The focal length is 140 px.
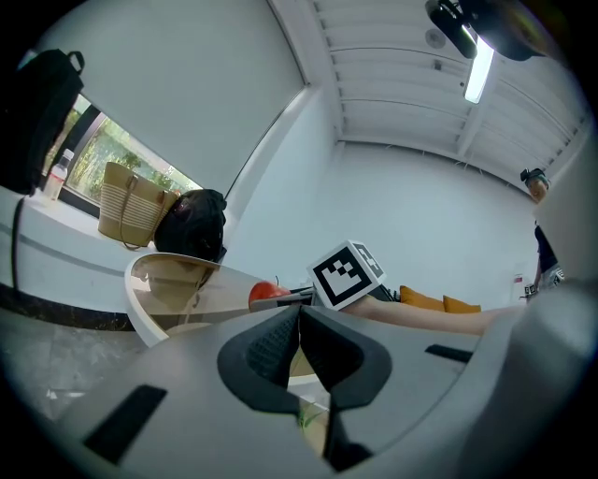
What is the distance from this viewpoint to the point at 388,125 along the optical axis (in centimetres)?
167.0

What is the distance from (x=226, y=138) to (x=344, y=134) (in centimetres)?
215.4

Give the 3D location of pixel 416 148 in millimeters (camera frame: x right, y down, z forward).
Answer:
(1856, -1392, 1607)

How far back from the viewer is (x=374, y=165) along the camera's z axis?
1.85 m

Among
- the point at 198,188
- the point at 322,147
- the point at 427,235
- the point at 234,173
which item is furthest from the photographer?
the point at 322,147

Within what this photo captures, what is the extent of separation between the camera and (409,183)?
1.59 m

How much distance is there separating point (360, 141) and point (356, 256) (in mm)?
2676

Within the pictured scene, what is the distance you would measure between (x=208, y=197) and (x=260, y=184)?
39.7cm

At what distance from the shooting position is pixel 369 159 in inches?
74.94

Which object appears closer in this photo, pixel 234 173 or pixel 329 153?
pixel 234 173

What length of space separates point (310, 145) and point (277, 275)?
1.42 m

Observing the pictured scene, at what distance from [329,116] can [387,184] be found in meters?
1.26

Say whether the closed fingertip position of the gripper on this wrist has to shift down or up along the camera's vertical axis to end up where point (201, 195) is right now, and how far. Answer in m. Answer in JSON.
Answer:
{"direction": "up", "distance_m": 0.251}

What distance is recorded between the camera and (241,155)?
0.93 m

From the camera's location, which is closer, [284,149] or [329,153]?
[284,149]

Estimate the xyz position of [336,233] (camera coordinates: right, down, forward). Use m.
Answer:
(0.490, -0.050, 1.715)

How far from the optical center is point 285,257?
147.5 cm

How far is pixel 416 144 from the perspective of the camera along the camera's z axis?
5.230 feet

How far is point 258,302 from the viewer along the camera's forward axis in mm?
207

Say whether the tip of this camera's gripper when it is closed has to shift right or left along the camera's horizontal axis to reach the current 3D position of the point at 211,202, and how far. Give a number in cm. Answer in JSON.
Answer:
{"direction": "left", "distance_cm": 38.3}

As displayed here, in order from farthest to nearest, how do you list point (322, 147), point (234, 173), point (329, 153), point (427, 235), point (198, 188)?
point (329, 153) > point (322, 147) > point (427, 235) > point (234, 173) > point (198, 188)

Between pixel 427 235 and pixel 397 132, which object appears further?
pixel 397 132

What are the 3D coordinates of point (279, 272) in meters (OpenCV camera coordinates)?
(-0.179, 0.364, 1.434)

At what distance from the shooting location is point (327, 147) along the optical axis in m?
1.82

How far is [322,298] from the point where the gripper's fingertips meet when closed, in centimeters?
5.3

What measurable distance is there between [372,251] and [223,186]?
1.59 meters

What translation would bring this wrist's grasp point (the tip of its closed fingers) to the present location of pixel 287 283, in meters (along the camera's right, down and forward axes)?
(-0.129, 0.517, 1.577)
